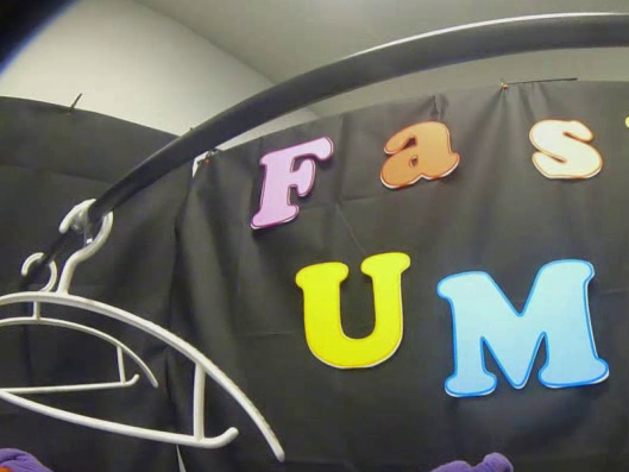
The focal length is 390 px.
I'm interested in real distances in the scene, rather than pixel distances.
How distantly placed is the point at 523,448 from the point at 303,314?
688mm

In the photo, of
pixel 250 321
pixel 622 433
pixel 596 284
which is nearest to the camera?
pixel 622 433

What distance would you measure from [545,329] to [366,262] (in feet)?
1.645

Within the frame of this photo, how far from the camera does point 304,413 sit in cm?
88.5

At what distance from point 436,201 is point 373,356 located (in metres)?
0.485

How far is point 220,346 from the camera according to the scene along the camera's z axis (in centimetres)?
111.0

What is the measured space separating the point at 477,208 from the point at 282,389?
0.744 metres

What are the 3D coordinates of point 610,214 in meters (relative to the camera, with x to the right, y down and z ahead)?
(0.671, -0.095, 0.696)

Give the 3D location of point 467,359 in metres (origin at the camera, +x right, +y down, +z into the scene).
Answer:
(0.323, 0.302, 0.726)

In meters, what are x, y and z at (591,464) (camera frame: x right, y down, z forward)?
(0.513, 0.510, 0.466)

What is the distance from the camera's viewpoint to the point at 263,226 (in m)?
1.265

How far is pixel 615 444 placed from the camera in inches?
18.05

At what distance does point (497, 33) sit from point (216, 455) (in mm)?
1211

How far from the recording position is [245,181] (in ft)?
4.664

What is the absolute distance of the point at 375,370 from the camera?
33.27 inches

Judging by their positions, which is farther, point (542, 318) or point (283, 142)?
point (283, 142)

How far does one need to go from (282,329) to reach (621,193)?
99.4 cm

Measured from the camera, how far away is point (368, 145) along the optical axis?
1210 millimetres

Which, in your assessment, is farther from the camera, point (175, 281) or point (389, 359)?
point (175, 281)

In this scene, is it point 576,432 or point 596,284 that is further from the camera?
point 596,284

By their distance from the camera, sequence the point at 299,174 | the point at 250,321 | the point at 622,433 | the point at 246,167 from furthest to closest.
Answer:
1. the point at 246,167
2. the point at 299,174
3. the point at 250,321
4. the point at 622,433

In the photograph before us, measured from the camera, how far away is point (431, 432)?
694 mm

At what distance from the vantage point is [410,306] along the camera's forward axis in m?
0.869
